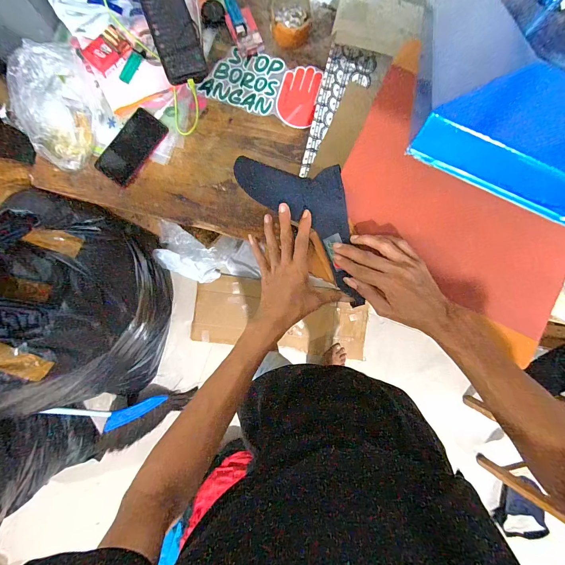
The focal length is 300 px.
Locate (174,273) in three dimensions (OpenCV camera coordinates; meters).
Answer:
(-0.475, -0.039, 1.311)

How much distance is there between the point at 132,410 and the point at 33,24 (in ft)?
4.061

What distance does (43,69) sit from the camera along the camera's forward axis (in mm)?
503

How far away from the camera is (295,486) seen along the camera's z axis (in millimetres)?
388

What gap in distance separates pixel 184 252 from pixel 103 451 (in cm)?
96.0

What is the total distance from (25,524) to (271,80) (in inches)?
68.99

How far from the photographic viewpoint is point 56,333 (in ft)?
2.069

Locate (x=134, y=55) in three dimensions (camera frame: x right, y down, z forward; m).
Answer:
(-0.305, -0.466, 0.616)

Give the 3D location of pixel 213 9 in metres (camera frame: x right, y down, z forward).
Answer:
(-0.145, -0.570, 0.626)

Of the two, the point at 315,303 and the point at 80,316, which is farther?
the point at 80,316

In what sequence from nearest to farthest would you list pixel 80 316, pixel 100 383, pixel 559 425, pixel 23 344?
1. pixel 559 425
2. pixel 23 344
3. pixel 80 316
4. pixel 100 383

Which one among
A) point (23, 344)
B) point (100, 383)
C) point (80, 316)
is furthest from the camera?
point (100, 383)

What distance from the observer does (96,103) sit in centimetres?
60.1

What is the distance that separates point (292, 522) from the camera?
35.8 centimetres

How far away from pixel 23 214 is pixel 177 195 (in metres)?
0.284

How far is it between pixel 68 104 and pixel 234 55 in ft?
1.124

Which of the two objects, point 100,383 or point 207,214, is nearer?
point 207,214

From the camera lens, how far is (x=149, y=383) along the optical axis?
4.191 feet

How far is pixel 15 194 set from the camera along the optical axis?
57.9 centimetres

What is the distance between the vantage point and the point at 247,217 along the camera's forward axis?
619 mm

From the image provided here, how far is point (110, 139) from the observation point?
0.612 meters

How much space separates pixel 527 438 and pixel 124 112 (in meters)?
0.833

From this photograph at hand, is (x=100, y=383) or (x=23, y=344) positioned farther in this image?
(x=100, y=383)
